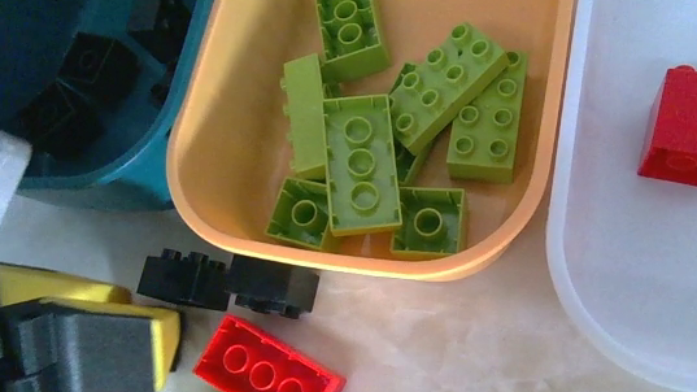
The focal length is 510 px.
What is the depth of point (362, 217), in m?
0.229
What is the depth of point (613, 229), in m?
0.239
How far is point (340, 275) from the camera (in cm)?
26.2
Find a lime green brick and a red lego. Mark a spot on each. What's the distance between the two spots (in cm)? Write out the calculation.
Lime green brick: pixel (469, 61), depth ≈ 23.9 cm
Red lego: pixel (261, 373), depth ≈ 23.6 cm
Gap across the image ≈ 17.4 cm
Depth gap = 23.9 - 23.6 = 0.3 cm
Distance = √(gap across the image² + depth gap²) = √(17.4² + 0.3²) = 17.4 cm
